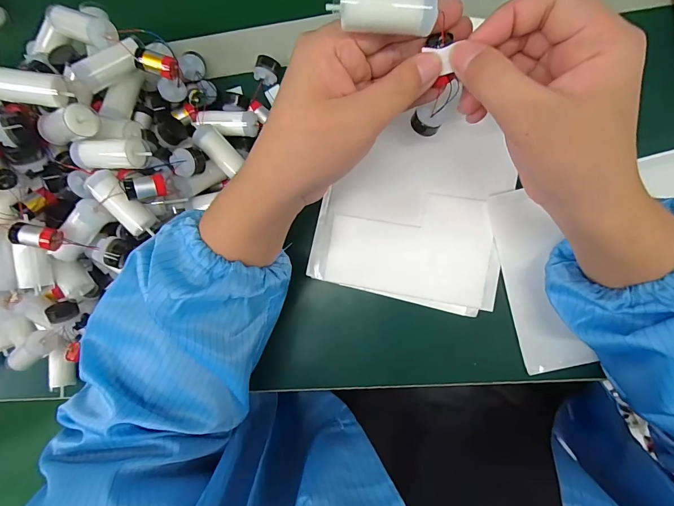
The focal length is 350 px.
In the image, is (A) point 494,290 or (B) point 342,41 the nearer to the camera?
(B) point 342,41

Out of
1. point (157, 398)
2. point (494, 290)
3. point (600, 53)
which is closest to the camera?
point (600, 53)

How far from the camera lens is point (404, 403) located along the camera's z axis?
1.179 feet

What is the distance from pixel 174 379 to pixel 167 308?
6.1 centimetres

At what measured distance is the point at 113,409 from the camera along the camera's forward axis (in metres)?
0.23

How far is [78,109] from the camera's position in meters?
0.22

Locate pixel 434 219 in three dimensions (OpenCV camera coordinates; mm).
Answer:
(84, -28, 302)

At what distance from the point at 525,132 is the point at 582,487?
229 millimetres

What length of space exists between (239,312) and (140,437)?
103 millimetres

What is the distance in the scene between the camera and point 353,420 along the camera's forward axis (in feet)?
1.00

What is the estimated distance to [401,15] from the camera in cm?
17.9

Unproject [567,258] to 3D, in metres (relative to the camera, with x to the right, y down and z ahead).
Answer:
(0.171, 0.004, 0.261)

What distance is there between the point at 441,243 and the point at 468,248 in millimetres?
23

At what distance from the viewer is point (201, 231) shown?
22.6 cm

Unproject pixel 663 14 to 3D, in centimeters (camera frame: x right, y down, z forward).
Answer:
(26.6, -19.4, 28.7)

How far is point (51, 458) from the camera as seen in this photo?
24.4 centimetres

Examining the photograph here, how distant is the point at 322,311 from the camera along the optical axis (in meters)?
0.33

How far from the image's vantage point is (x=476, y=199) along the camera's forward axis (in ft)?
0.96

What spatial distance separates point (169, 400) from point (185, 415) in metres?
0.02

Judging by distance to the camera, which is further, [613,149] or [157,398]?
[157,398]

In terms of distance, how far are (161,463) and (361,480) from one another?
0.13 metres

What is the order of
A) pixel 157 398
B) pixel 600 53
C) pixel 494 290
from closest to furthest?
pixel 600 53
pixel 157 398
pixel 494 290

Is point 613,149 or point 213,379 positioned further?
point 213,379
